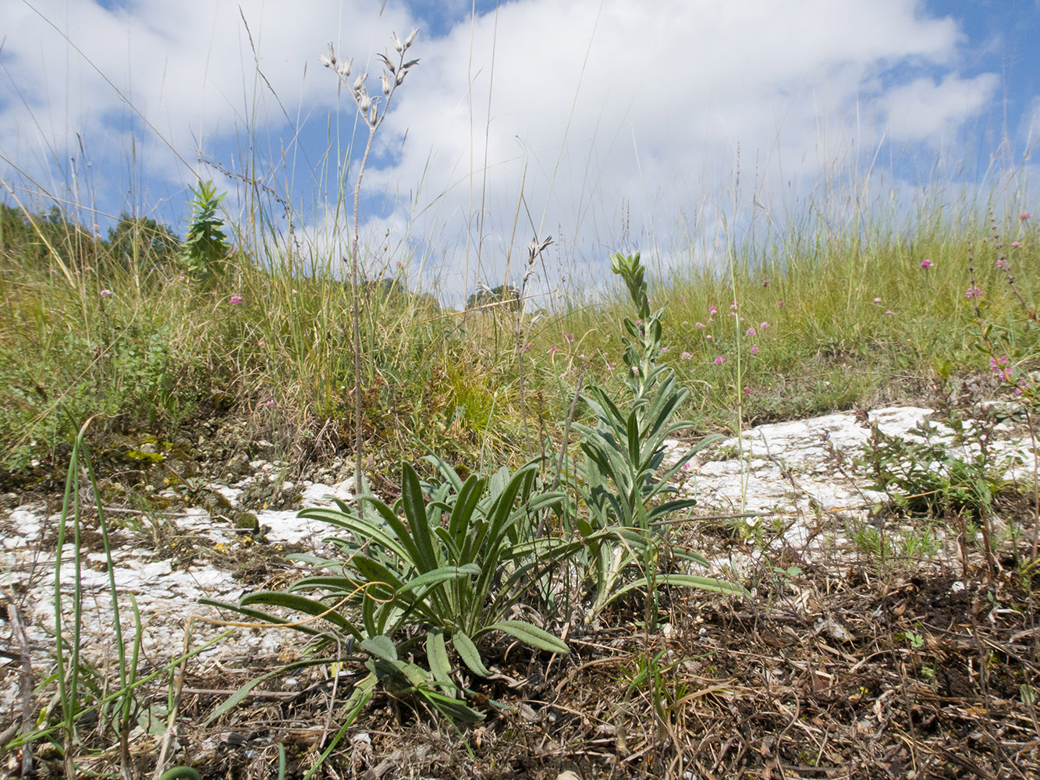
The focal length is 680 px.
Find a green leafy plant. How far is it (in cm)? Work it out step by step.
Position in the image: (633, 463)
Opposite edges: (637, 254), (649, 607)
Size in pixels = sqrt((649 - 637)**2 + (607 - 254)**2) = 353 px
Real size ~ 28.0 cm
Distance from the camera = focal length * real size / size in pixels = 680 * 28.0 / 353 = 53.9 cm
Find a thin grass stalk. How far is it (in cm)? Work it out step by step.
Position in the image: (121, 692)
Opposite edges: (6, 746), (233, 632)
Size in pixels = sqrt((233 - 6)**2 + (746 - 632)**2) = 254 px
Real size ~ 13.8 cm
Distance from the camera = focal length * real size / size in pixels = 680 * 13.8 / 254 = 36.9 cm
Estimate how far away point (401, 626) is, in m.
0.469
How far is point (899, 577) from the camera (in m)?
0.526
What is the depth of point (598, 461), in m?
0.540
